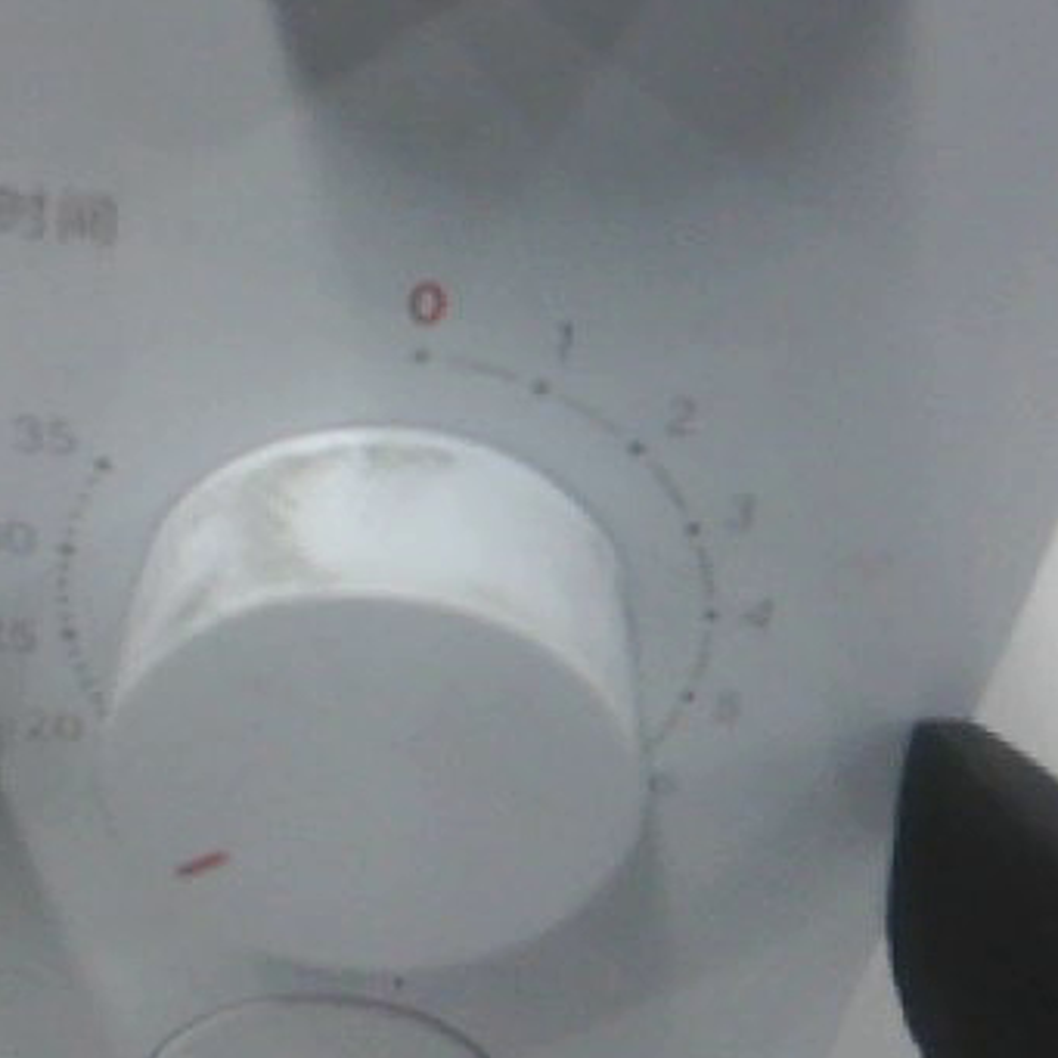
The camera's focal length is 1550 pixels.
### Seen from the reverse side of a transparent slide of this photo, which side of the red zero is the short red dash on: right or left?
Right.

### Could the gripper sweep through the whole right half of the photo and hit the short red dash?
No.

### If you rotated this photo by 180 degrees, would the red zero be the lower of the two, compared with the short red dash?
Yes.

